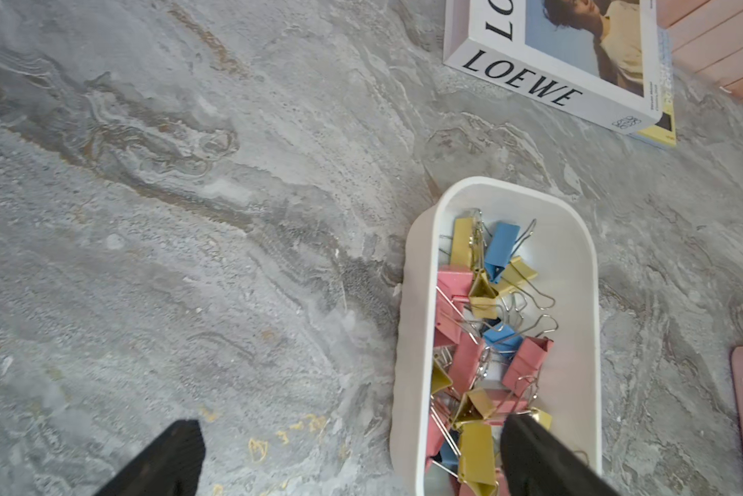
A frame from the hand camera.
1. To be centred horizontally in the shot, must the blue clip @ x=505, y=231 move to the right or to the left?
left
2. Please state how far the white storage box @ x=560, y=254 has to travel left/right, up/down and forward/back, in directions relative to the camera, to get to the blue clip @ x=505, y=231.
4.5 cm left; 1.9 cm up; 0.7 cm forward
